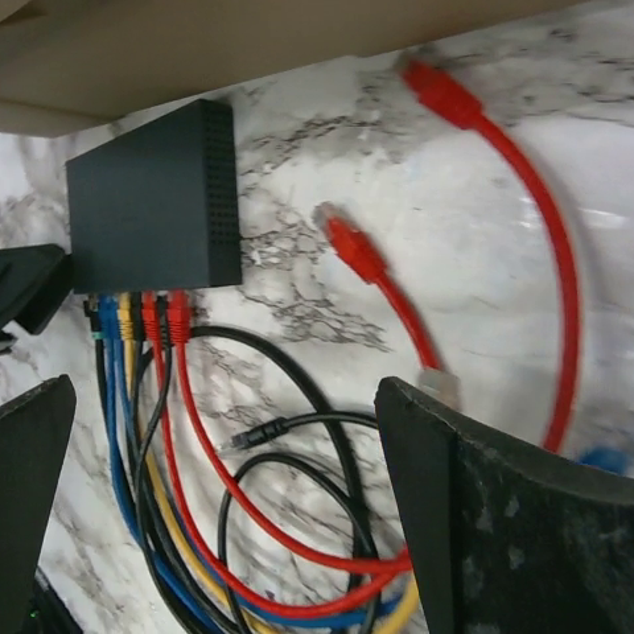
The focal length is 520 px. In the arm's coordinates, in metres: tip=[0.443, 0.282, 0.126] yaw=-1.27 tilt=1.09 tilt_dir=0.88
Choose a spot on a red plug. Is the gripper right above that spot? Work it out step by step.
Red plug: pixel (437, 89)
Going straight down, the gripper lands at: (413, 356)
Offset right in the picture ≈ 0.019 m
Offset up in the picture ≈ 0.105 m
Picture right, in the arm's axes = (cos(yaw), sin(yaw)) = (cos(-1.27), sin(-1.27)) = (0.296, -0.955)
Picture up, in the arm's axes = (-sin(yaw), cos(yaw)) = (0.955, 0.296)
Move = offset right × picture right + offset up × picture up = 0.019 × (0.296, -0.955) + 0.105 × (0.955, 0.296) = (0.106, 0.013) m
Target = tip + move = (0.443, 0.282) + (0.106, 0.013) = (0.549, 0.295) m
Length of the move = √(0.106² + 0.013²) = 0.107 m
Lined up (within 0.02 m)? 0.107 ≥ 0.02, so no
